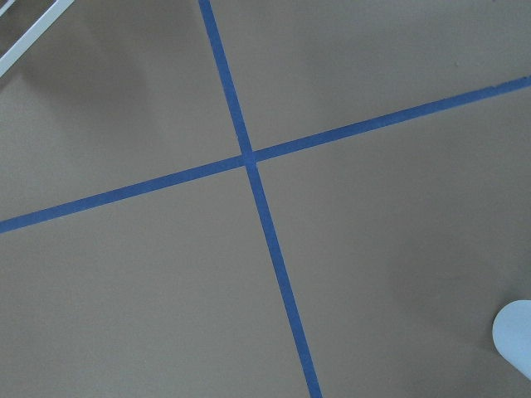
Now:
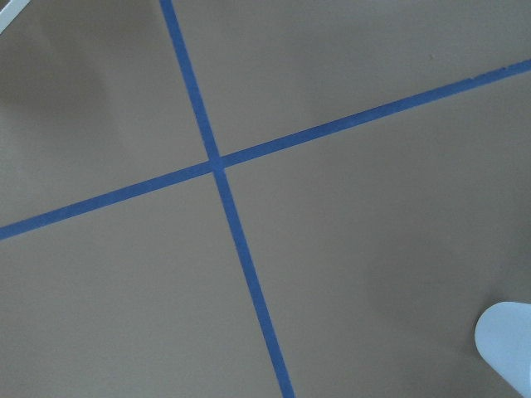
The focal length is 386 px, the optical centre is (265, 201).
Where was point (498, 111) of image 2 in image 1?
[518, 117]
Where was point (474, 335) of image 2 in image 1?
[491, 330]
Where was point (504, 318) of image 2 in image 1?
[523, 314]
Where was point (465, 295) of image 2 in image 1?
[484, 292]
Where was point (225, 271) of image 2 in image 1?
[254, 260]
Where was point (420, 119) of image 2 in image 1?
[444, 122]
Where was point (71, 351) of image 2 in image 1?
[104, 332]
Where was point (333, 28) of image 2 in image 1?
[363, 34]
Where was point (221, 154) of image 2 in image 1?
[253, 149]
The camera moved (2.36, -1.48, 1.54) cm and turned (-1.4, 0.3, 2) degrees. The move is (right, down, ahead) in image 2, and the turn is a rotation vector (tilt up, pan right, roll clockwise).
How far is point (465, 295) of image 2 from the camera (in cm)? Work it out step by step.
Same point in image 1: (484, 292)
Lens distortion: small
Corrected for the turn = (484, 292) rotated by (1.4, -0.3, -2) degrees = (483, 274)
Disparity in y = 274 - 295 = -21 px
Pixels from centre = 274 - 201 = 73 px
Depth = (focal length * move down - pixels from centre * move ahead) / disparity = (386 * (-1.48) - 73 * 1.54) / (-21) = (-571.28 - 112.42) / (-21) = -683.7 / (-21) = 32.6 cm
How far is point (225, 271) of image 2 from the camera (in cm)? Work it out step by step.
Same point in image 1: (254, 260)
Lens distortion: small
Corrected for the turn = (254, 260) rotated by (1.4, -0.3, -2) degrees = (254, 251)
Disparity in x = 254 - 225 = 29 px
Pixels from centre = 254 - 265 = -11 px
Depth = (focal length * move right - pixels from centre * move ahead) / disparity = (386 * 2.36 - (-11) * 1.54) / 29 = (910.96 - (-16.94)) / 29 = 927.9 / 29 = 32.0 cm
